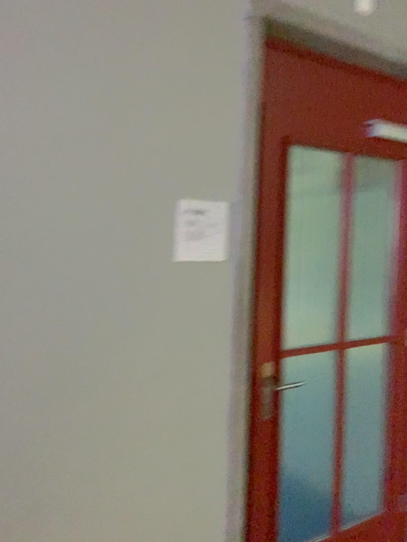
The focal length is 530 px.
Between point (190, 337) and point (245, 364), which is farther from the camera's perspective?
point (245, 364)

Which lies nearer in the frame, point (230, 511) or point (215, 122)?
point (215, 122)

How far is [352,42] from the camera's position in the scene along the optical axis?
2.17m

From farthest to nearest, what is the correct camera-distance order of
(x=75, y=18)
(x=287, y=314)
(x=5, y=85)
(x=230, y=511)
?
(x=287, y=314) > (x=230, y=511) > (x=75, y=18) > (x=5, y=85)

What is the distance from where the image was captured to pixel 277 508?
2.23 metres

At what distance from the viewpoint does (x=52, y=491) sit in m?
1.59

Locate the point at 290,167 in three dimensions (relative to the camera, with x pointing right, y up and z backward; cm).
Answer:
(45, 54, -274)

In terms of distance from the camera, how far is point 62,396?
1.58 meters

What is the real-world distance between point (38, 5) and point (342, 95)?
4.54 feet

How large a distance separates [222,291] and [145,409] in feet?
1.58

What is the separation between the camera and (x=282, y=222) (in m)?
2.13

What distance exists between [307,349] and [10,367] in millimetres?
1272

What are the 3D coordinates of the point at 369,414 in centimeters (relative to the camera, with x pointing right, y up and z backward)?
(90, -78, -292)

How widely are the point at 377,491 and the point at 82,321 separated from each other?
2.03 metres

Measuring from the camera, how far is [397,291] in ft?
9.38

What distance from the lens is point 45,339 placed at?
1539mm

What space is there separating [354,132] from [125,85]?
1183mm

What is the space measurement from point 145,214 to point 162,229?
0.08 m

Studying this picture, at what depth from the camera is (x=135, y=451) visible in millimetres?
1743

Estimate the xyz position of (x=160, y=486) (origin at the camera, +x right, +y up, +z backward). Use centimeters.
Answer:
(-14, -72, -181)

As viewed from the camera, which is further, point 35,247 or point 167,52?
point 167,52

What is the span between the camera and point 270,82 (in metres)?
2.05

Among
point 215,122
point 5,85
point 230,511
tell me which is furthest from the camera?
point 230,511
